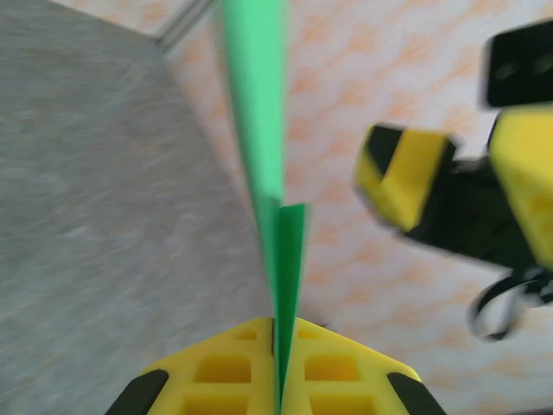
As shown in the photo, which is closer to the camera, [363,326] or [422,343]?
[422,343]

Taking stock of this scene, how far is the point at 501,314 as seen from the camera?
1.749 feet

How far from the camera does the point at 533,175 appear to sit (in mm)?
106

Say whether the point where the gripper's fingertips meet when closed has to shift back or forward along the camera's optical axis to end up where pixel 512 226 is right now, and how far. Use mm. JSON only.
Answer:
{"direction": "forward", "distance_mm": 73}

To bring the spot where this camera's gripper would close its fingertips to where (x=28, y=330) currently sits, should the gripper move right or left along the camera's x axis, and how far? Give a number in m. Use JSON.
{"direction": "left", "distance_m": 0.222}

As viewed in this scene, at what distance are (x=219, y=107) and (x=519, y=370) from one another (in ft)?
2.544

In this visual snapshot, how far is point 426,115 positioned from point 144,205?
49.1 centimetres

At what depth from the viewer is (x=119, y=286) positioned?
39.7 centimetres

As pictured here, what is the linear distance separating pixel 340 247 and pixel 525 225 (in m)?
0.579

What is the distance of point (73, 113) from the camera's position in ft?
1.508

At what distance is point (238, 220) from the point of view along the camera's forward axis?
2.151 feet

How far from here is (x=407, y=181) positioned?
0.588 ft

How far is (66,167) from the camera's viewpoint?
413 millimetres

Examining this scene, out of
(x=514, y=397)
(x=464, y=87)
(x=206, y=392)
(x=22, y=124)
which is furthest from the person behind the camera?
(x=514, y=397)

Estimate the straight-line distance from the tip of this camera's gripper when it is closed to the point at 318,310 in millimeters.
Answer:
685

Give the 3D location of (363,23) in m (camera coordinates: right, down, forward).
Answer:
(0.164, -0.332, 0.607)

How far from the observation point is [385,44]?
0.598 metres

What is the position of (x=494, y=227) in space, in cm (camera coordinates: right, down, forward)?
(11.5, 1.0, 17.4)

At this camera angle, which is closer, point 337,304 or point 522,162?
point 522,162

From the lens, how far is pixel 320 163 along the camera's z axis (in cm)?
68.6

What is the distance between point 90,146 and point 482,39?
2.026 ft

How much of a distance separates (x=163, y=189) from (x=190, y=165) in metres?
0.101

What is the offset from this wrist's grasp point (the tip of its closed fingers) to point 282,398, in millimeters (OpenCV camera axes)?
(1, -4, -38)

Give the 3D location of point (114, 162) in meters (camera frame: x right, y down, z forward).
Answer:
(-0.223, -0.064, 0.477)

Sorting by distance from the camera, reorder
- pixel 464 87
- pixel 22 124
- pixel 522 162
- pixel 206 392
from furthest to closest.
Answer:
1. pixel 464 87
2. pixel 22 124
3. pixel 522 162
4. pixel 206 392

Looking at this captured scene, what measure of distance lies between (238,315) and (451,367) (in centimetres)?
43.6

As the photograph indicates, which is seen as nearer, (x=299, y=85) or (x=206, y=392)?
(x=206, y=392)
